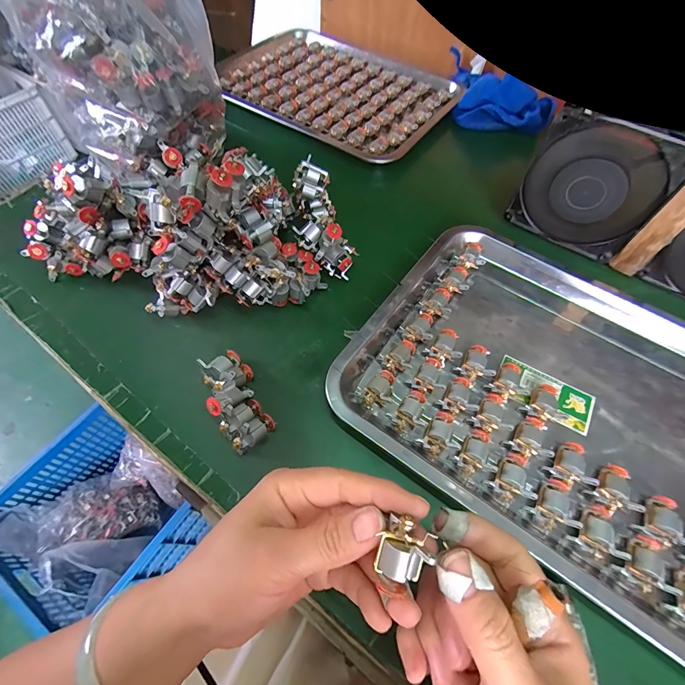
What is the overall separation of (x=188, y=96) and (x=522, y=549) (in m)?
0.41

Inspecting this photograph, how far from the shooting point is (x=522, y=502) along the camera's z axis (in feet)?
0.86

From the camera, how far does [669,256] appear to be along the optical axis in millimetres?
351

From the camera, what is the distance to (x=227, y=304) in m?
0.34

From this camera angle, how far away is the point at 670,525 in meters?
0.24

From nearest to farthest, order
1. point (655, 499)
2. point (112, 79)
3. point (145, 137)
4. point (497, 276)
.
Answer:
1. point (655, 499)
2. point (112, 79)
3. point (145, 137)
4. point (497, 276)

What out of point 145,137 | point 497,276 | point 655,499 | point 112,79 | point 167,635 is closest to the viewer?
point 167,635

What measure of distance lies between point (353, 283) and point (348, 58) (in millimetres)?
471

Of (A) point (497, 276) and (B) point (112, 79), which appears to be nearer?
(B) point (112, 79)

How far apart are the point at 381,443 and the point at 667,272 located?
0.34m

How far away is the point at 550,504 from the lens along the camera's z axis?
9.65 inches

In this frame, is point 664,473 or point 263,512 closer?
point 263,512

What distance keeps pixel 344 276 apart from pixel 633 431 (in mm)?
280

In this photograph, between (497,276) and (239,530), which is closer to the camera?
(239,530)

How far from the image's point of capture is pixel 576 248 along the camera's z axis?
15.36 inches

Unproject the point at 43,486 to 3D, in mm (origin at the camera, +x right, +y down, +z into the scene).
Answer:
(-678, 327, 808)

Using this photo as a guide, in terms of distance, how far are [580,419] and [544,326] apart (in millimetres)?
91

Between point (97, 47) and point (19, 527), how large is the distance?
0.95 meters

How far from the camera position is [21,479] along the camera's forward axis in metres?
0.74

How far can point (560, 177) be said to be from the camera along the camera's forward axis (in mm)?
350

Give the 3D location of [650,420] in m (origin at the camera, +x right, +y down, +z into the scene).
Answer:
(0.252, 0.064, 0.292)

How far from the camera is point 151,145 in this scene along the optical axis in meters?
0.33

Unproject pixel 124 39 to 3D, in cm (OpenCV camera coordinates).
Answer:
(-17.2, -24.0, 28.2)
